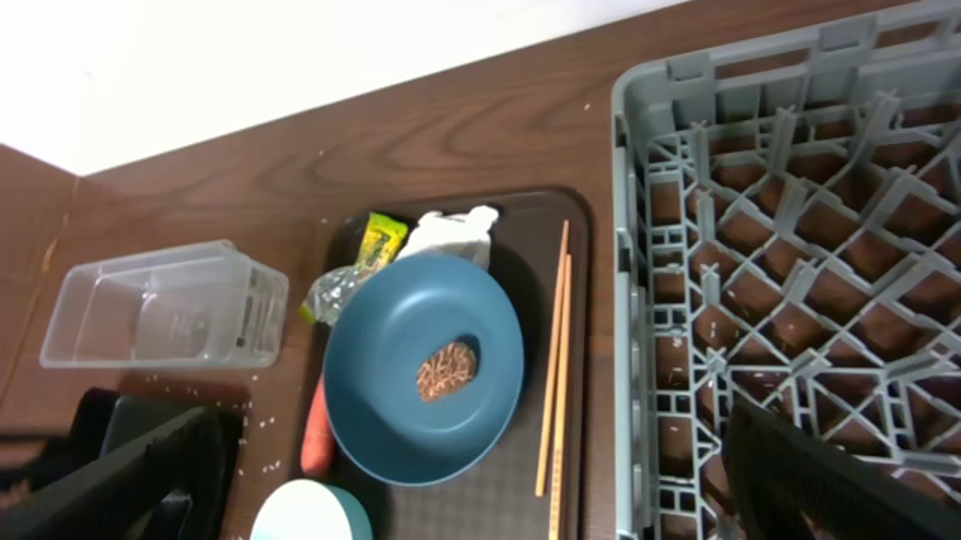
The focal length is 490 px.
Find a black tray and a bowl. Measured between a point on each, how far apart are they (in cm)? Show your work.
Black tray: at (482, 507), depth: about 41.2 cm
Bowl: at (431, 302), depth: about 48.8 cm
Difference in the image plane: about 17.6 cm
Depth difference = 48.8 - 41.2 = 7.6 cm
Total distance = sqrt(difference in the image plane^2 + depth difference^2) = sqrt(17.6^2 + 7.6^2) = 19.2 cm
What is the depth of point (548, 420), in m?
0.41
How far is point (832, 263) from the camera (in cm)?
34.2
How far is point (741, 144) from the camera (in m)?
0.40
